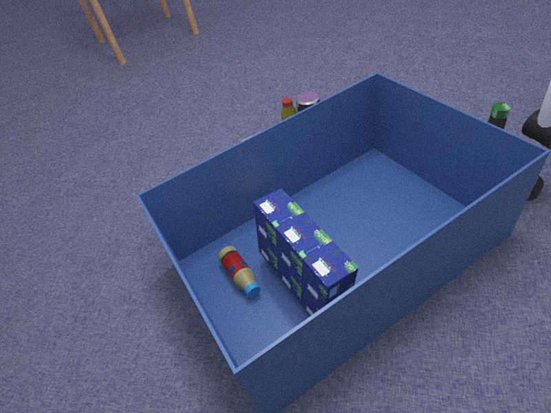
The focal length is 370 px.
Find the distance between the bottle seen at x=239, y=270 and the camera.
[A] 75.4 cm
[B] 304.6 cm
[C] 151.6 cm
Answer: [A]
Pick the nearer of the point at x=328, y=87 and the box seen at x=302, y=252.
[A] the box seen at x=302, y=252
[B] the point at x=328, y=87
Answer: [A]
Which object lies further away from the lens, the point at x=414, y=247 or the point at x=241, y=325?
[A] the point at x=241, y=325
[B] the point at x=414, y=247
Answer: [A]
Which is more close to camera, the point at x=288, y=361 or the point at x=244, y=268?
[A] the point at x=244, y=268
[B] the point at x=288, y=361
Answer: [B]
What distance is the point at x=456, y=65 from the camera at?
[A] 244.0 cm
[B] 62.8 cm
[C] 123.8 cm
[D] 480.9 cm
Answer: [C]
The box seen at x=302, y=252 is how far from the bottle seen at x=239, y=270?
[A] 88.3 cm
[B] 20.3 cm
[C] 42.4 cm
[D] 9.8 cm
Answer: [B]
